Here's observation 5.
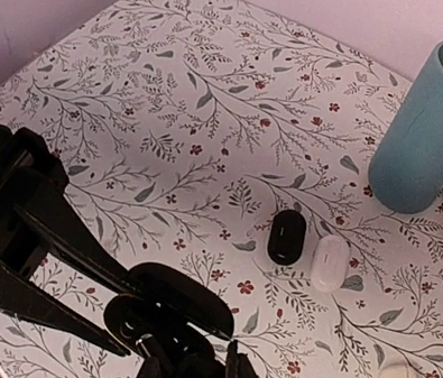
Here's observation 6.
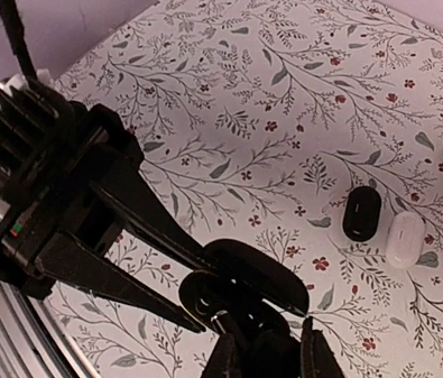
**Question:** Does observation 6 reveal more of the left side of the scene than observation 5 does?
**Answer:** yes

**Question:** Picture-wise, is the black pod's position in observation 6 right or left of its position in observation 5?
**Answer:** right

